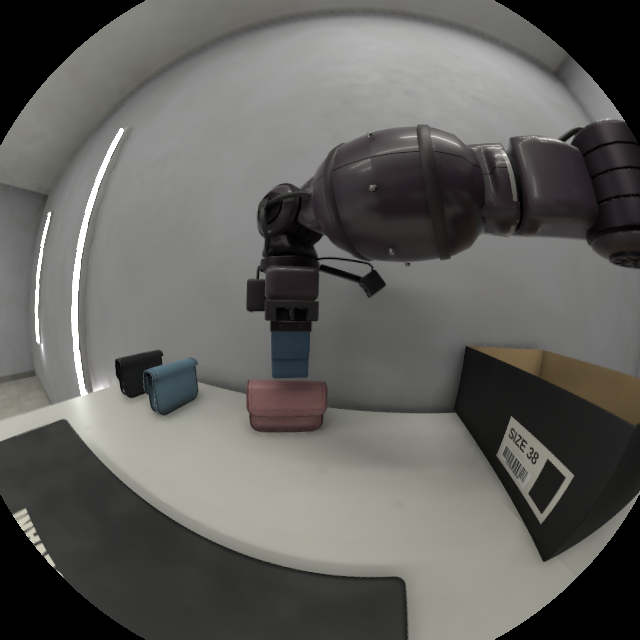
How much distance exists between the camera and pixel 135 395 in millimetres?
257

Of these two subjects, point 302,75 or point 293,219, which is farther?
point 302,75

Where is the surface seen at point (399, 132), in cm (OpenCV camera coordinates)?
(5.7, -13.4, 10.9)

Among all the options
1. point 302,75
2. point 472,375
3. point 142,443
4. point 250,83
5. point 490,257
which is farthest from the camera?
point 250,83

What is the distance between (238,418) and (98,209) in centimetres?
99.1

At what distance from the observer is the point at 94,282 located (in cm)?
47.8

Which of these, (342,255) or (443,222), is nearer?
(443,222)

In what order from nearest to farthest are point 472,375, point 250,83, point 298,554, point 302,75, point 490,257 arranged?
point 298,554 < point 472,375 < point 490,257 < point 302,75 < point 250,83

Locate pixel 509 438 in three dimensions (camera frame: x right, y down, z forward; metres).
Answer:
(0.192, 0.120, 0.140)

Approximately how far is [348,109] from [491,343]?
0.549 meters

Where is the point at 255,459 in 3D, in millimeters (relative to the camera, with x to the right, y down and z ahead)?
(-68, 147, 192)

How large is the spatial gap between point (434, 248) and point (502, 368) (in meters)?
0.172

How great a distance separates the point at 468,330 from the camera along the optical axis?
30.8cm

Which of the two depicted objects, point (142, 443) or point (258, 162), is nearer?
point (142, 443)

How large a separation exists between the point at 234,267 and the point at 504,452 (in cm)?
47.6

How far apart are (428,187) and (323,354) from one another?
0.286 m

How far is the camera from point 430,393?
32.3cm

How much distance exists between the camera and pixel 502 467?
0.437 ft

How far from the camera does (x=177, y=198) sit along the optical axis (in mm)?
392

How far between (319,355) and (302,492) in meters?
0.222

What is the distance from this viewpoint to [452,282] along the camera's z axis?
1.014ft

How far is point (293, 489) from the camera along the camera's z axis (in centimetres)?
15.5

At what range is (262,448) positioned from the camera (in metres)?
0.214
